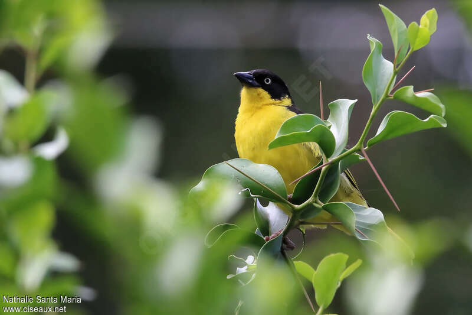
How wide is the bird at [265, 127], for grasping purposes?
[A] 41 millimeters [B] 21 millimeters [C] 80 millimeters
Answer: A
How far from the camera would you say the bird at [265, 127] is?
[A] 522 millimeters [B] 949 millimeters [C] 288 millimeters [D] 158 millimeters
Answer: A
